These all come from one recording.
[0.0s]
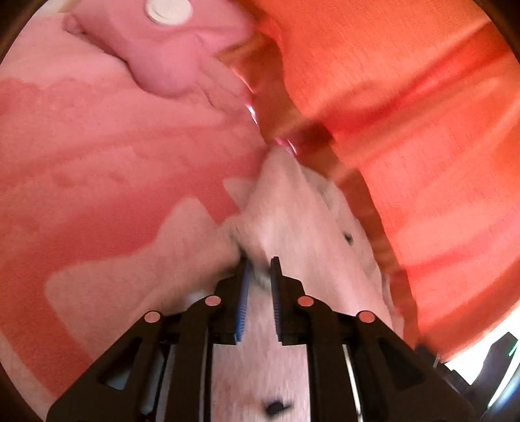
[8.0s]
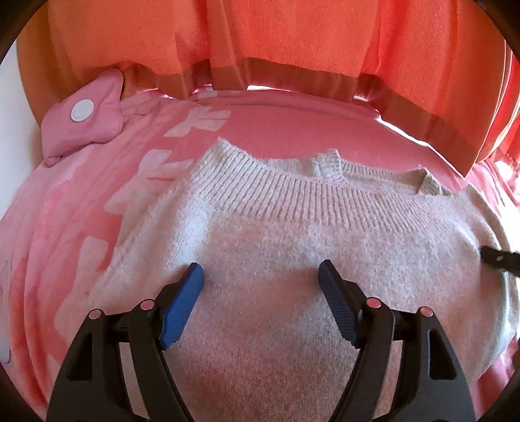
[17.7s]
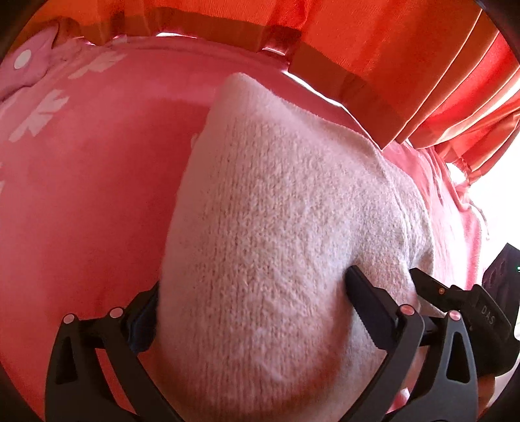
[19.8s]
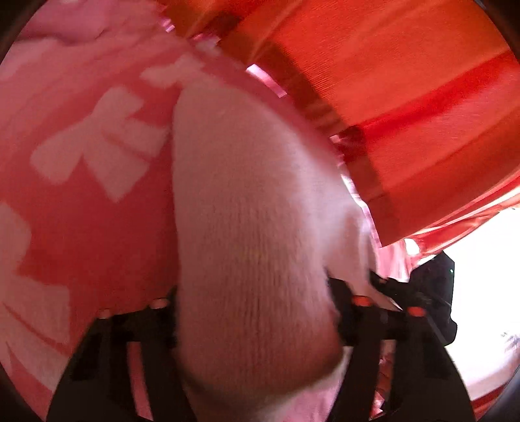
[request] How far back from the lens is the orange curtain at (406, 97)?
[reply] roughly 22.7cm
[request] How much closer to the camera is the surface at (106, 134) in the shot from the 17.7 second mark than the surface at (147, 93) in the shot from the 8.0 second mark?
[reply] 14.2cm
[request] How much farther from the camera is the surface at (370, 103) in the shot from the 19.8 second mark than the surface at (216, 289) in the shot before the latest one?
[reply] 19.6cm
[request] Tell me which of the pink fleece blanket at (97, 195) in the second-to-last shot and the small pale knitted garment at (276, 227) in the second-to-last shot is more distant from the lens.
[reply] the pink fleece blanket
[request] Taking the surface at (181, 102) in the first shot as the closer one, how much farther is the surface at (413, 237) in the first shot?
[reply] roughly 11.9cm
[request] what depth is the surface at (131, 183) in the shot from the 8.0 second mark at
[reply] roughly 19.7cm
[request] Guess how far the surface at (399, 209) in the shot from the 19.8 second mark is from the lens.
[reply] roughly 39.0cm
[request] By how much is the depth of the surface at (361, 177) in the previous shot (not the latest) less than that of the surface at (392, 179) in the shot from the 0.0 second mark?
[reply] 9.3cm
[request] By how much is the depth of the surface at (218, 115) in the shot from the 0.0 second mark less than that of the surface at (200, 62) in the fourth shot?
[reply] 5.1cm
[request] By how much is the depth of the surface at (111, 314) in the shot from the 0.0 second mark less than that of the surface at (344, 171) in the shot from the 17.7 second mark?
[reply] 6.2cm
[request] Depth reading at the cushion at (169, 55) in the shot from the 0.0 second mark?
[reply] roughly 11.2cm
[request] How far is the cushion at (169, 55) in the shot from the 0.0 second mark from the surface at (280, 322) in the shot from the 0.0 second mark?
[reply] roughly 19.6cm
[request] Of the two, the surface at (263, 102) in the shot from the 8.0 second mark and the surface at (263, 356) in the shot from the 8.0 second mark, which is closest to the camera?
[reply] the surface at (263, 356) in the shot from the 8.0 second mark
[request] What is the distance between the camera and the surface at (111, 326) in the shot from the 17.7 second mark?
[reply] roughly 5.4cm
